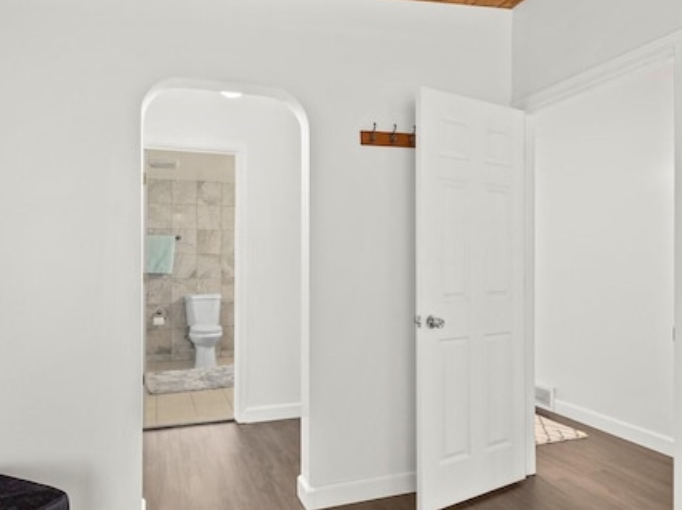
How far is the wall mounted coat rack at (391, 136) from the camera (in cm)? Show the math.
Endpoints: (359, 135), (416, 139)
True span ≈ 28.6 cm
Span in the image = √((416 − 359)² + (139 − 135)²) = 57 px
Focal length ≈ 500 px
Depth = focal length × true span / span in the image = 500 × 28.6 / 57 = 250.9 cm
